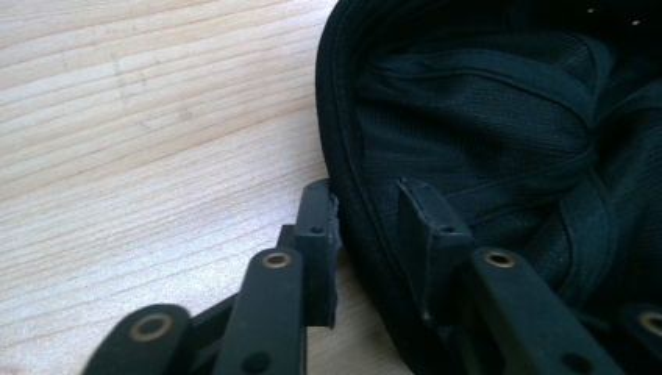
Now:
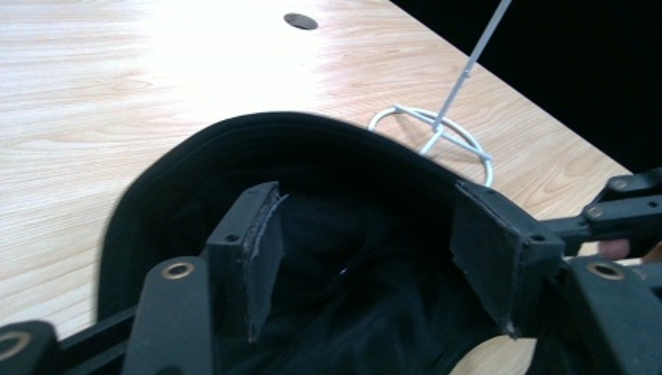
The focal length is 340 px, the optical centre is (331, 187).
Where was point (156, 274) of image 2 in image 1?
on the gripper
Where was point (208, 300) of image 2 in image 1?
on the gripper
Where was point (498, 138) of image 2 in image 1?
out of view
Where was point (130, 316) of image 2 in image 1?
on the gripper
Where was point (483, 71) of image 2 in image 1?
out of view
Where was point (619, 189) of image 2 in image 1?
moved
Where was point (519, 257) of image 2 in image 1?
on the gripper
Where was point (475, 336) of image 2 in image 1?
out of view
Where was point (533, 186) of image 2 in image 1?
out of view
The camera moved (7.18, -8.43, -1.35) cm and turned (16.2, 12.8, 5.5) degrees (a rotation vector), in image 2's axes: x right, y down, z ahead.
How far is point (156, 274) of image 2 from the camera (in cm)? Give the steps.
Same point in image 1: it moves with the camera, so can't triangulate
Depth ≈ 6.4 cm
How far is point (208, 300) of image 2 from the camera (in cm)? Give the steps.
Same point in image 1: it moves with the camera, so can't triangulate
Depth ≈ 5.7 cm
